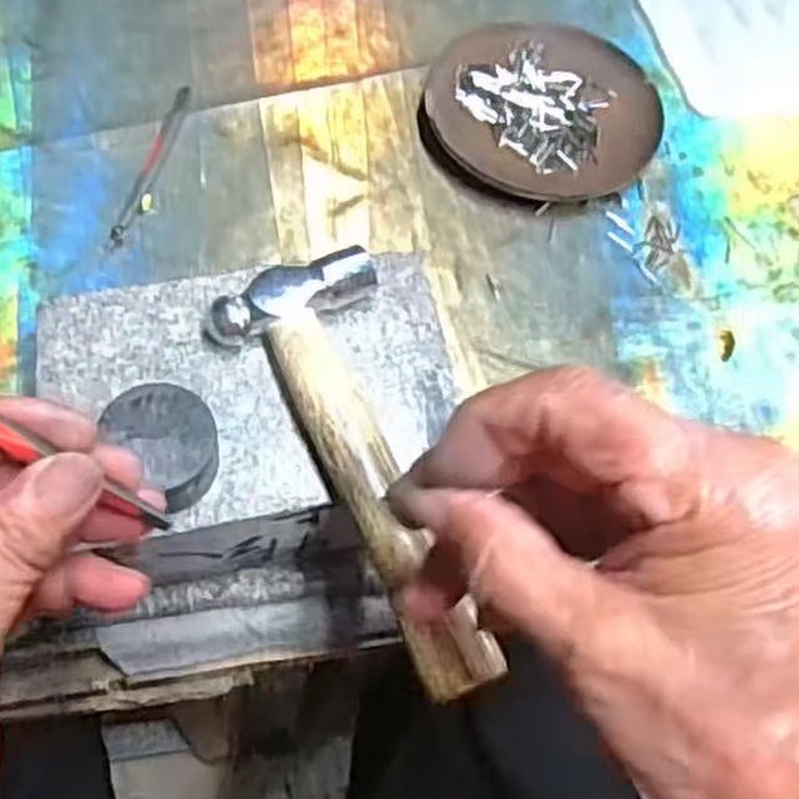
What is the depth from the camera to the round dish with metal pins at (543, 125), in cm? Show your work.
Opposite edges: (421, 113), (663, 113)
True size across the line of sight ≈ 12.2 cm
Size in pixels = 663 - 421 = 242 px
Focal length ≈ 900 px
Depth = focal length × true size / size in pixels = 900 × 12.2 / 242 = 45.4 cm
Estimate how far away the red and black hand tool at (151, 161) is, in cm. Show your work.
Opposite edges: (191, 89), (116, 249)
True size across the line of sight ≈ 8.5 cm
Size in pixels = √((191 - 116)² + (249 - 89)²) = 177 px
Depth = focal length × true size / size in pixels = 900 × 8.5 / 177 = 43.2 cm
